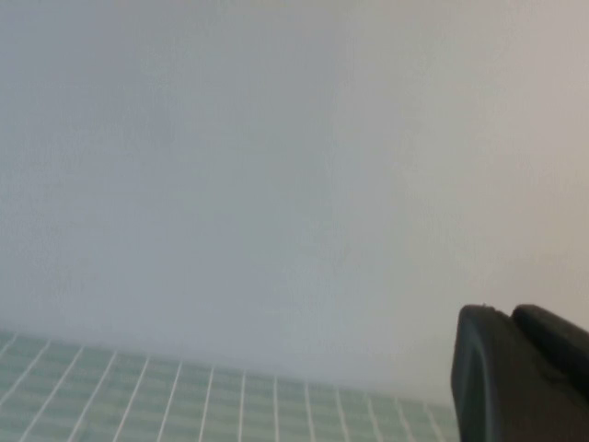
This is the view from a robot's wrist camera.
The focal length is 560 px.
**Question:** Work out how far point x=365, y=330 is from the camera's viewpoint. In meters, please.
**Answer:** I'd estimate 0.821 m.

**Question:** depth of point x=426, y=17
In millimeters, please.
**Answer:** I'd say 673 mm.

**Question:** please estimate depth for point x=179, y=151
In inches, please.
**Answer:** The depth is 27.7 in.

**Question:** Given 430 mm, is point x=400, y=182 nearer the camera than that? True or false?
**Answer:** false

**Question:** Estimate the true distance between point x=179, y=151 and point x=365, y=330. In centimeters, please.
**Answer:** Estimated: 37.0 cm.

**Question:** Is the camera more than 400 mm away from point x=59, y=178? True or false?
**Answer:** true

